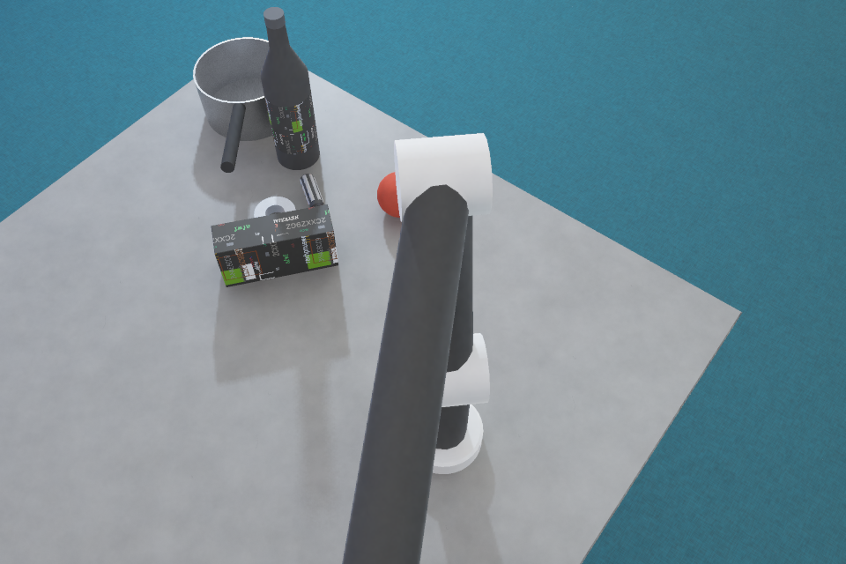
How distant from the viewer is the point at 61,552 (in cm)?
105.5

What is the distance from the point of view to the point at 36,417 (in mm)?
1161

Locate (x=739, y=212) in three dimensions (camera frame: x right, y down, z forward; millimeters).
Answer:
(855, -187, 2192)

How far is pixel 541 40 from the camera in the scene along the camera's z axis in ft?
8.473

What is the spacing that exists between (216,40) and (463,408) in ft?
6.397

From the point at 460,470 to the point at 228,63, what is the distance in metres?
0.877

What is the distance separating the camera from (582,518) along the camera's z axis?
108.3 cm

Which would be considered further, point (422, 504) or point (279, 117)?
point (279, 117)

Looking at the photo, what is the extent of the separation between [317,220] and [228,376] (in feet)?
0.885

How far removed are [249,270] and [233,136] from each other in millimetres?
228

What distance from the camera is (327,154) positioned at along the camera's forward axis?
4.753 feet

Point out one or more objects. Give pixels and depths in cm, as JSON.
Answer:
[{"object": "box", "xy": [275, 245], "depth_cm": 123.1}, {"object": "pot", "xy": [233, 82], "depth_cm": 154.6}]

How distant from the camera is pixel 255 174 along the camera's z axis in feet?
4.666

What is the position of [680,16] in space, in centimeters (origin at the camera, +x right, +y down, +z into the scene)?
(84.2, -86.8, 265.4)

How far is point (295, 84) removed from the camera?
4.183 feet

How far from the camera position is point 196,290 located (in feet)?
4.215

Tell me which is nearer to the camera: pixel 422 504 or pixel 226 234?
pixel 422 504

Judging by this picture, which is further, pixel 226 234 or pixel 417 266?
pixel 226 234
